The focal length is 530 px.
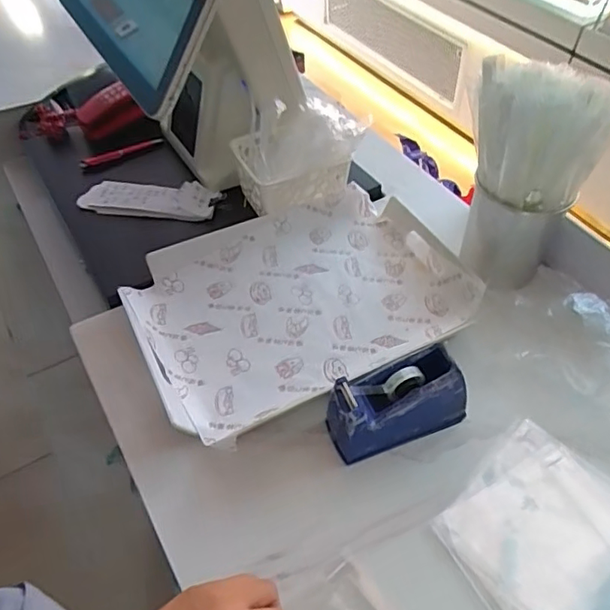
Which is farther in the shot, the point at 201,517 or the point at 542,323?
the point at 542,323

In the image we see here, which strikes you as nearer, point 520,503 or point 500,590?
point 500,590

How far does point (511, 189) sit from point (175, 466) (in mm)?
449

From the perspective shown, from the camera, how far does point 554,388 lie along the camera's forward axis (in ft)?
1.83

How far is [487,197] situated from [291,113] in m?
0.28

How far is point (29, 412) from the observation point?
173.2 cm

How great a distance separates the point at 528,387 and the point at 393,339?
157mm

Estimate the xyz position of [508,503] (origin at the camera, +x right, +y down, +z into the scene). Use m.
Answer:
(0.193, 0.187, 0.495)

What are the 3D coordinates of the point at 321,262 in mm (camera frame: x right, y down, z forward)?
(23, -56, 698)

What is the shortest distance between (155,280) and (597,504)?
0.54 meters

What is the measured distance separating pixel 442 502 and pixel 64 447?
53.28 inches

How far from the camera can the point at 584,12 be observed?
1690 mm

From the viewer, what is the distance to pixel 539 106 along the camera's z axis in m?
0.50

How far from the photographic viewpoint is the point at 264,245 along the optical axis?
0.71m

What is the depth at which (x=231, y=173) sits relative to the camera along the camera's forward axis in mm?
757

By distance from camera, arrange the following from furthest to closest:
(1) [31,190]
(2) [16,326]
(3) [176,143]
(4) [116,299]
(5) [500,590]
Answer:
(2) [16,326], (1) [31,190], (3) [176,143], (4) [116,299], (5) [500,590]

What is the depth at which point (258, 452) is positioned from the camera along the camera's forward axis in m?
0.53

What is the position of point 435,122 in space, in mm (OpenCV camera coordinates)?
(640, -897, 2585)

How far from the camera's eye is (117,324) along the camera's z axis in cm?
63.9

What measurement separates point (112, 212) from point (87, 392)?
3.987 feet

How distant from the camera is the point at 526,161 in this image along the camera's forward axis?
0.54 metres

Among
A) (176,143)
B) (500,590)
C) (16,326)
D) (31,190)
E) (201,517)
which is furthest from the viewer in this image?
(16,326)

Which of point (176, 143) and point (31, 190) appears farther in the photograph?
point (31, 190)
